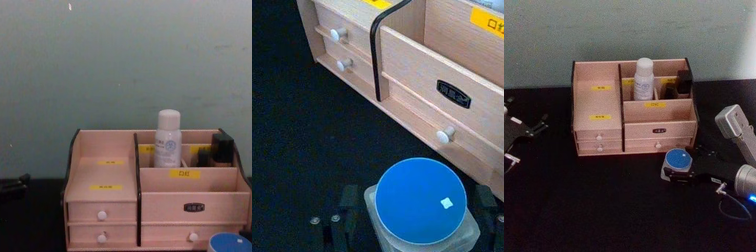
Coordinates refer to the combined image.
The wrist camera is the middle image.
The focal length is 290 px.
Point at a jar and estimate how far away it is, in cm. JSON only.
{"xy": [420, 206], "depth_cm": 16.5}
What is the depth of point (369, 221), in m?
0.215
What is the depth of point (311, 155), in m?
0.256
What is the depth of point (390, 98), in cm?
29.3
